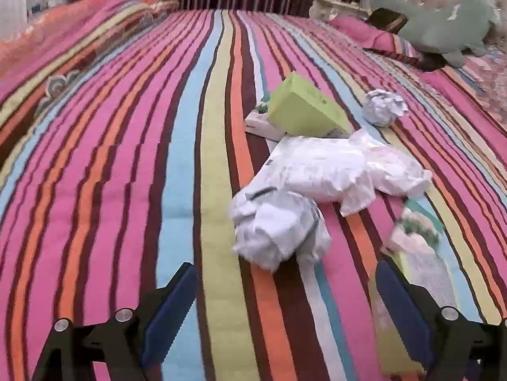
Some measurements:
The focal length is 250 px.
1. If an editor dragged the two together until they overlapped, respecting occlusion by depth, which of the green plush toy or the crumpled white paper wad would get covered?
The green plush toy.
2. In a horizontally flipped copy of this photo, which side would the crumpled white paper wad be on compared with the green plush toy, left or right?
Right.
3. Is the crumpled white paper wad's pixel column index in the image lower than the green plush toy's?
Yes.
